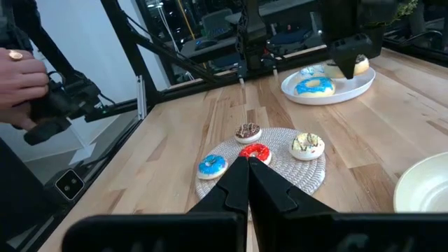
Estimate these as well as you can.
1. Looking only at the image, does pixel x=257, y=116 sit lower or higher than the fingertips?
higher
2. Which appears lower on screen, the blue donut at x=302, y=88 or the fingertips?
the fingertips
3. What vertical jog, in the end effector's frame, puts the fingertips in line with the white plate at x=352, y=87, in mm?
down: 33
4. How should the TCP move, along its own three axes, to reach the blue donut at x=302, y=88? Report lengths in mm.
right: 145, down: 36, forward: 378
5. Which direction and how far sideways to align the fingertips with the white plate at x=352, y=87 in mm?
right: 246
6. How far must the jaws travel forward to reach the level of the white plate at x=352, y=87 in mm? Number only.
372
